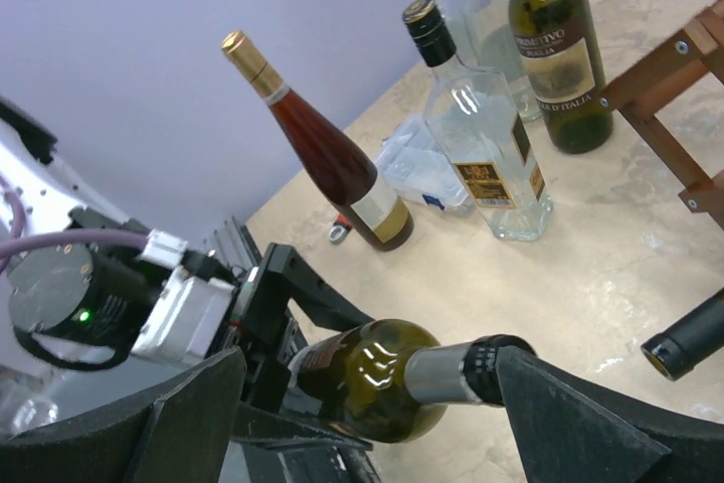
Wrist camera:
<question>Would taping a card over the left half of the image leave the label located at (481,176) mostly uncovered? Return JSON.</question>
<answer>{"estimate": "yes"}</answer>
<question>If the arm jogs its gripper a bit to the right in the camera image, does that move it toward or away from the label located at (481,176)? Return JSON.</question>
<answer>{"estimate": "toward"}</answer>
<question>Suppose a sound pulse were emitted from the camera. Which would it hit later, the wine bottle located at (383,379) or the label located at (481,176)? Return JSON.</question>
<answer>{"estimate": "the label"}</answer>
